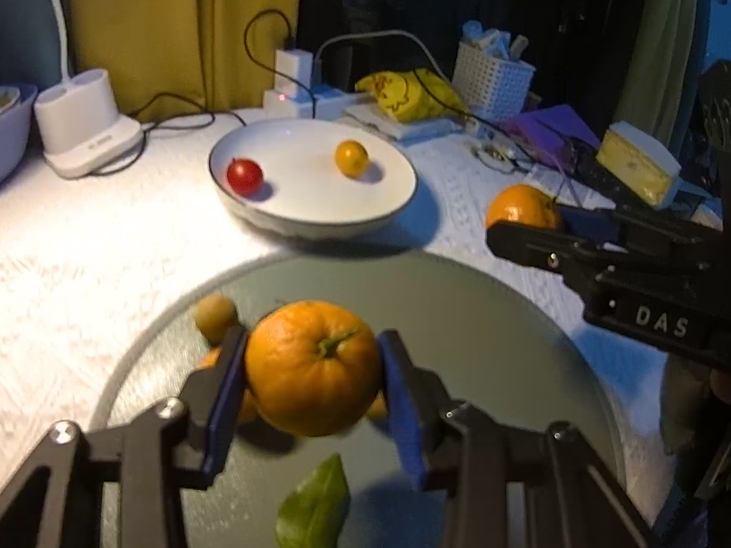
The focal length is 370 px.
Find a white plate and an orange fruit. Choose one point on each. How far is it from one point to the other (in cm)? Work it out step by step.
White plate: pixel (305, 198), depth ≈ 30.2 cm
Orange fruit: pixel (314, 369), depth ≈ 9.6 cm
Offset in the image plane ≈ 7.5 cm
Depth offset = 30.2 − 9.6 = 20.6 cm
Straight-line distance = √(offset in the image plane² + depth offset²) = √(7.5² + 20.6²) = 21.9 cm
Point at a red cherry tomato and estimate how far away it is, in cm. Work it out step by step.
Location: (245, 176)
Edges: (230, 162), (258, 190)
Span in the image = √((258 − 230)² + (190 − 162)²) = 40 px
Physical span ≈ 3.2 cm
Distance = focal length × physical span ÷ span in the image = 370 × 3.2 ÷ 40 = 29.6 cm
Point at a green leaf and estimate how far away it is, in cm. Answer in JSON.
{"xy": [311, 517], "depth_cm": 12.6}
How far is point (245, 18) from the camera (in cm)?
36.4
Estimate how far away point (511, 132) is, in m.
0.44
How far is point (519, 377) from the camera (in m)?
0.19
